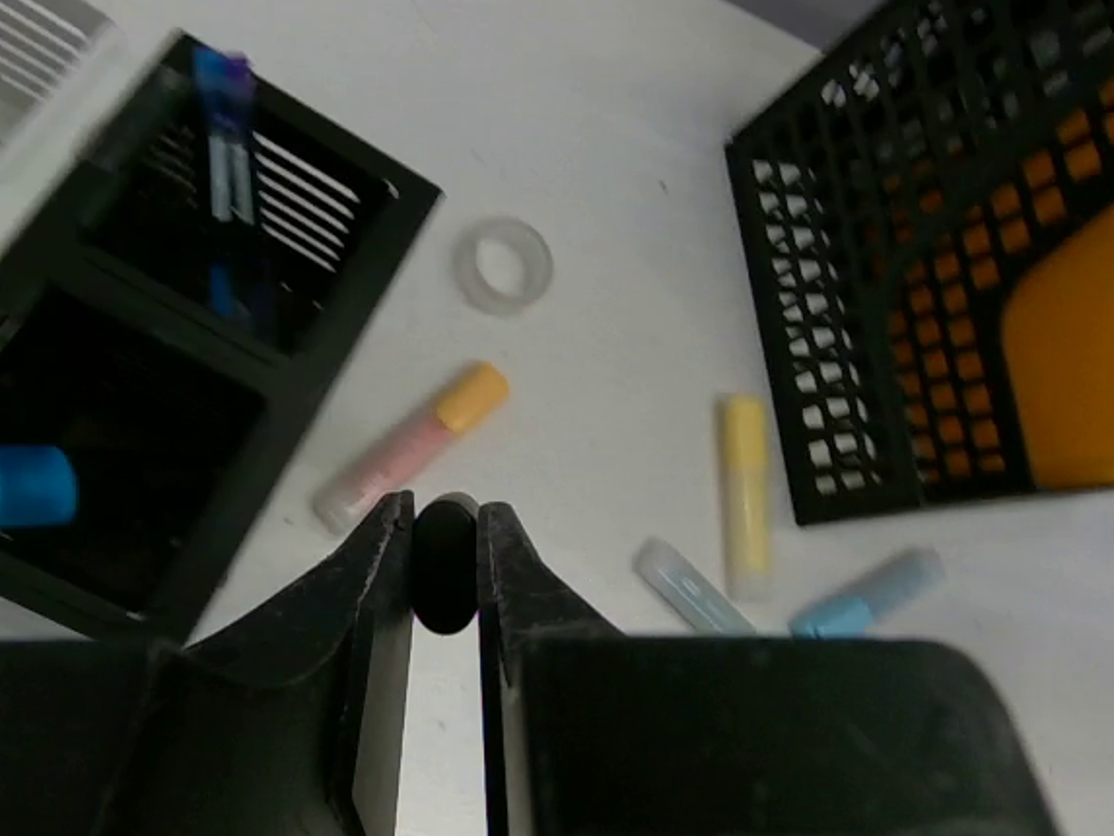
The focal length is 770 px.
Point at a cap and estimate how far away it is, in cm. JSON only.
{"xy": [481, 393], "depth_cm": 39.8}
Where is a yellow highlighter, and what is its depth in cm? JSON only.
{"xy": [745, 422], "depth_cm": 44.2}
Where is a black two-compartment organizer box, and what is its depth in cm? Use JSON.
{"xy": [88, 347], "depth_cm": 26.4}
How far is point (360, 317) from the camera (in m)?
0.266
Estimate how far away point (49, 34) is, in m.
0.272
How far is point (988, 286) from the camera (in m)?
0.420
